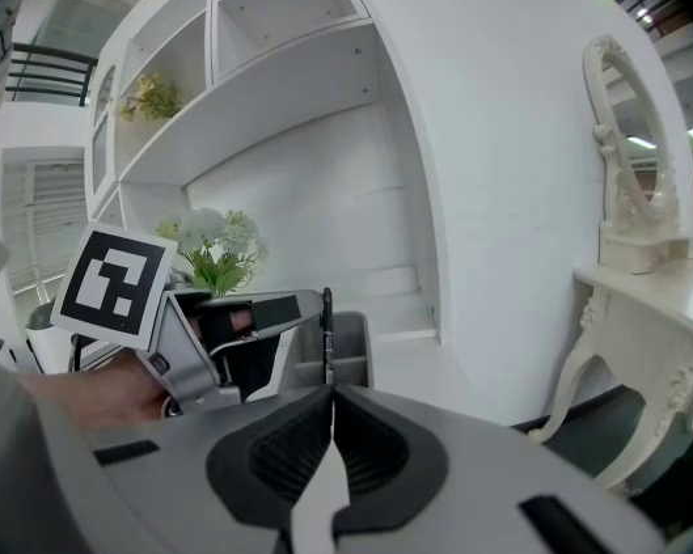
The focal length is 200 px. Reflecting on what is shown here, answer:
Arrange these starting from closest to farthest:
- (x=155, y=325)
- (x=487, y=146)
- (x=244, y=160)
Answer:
(x=155, y=325) → (x=487, y=146) → (x=244, y=160)

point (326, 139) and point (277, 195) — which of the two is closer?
point (326, 139)

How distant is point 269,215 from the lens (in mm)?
537

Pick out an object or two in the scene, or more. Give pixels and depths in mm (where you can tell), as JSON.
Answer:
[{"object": "grey organizer", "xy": [351, 349], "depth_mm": 254}, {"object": "pen", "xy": [326, 338]}]

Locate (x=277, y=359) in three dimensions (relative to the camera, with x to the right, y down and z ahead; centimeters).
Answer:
(-12.5, 15.0, 32.8)

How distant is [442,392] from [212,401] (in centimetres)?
23.2

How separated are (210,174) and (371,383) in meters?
0.74

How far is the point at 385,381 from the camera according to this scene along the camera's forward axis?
0.24 m

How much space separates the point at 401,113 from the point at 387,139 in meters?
0.20

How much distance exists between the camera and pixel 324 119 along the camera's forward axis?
44.6 centimetres

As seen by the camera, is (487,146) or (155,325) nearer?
(155,325)

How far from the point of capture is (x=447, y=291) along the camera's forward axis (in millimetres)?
261

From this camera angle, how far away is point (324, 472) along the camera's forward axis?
0.13m

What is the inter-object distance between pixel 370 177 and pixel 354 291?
29.7 cm

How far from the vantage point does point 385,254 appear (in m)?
0.51

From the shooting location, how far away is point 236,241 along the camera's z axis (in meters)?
0.24

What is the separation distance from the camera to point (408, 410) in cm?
7.1

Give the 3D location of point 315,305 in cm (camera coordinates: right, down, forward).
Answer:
(-2.8, 2.5, 17.2)
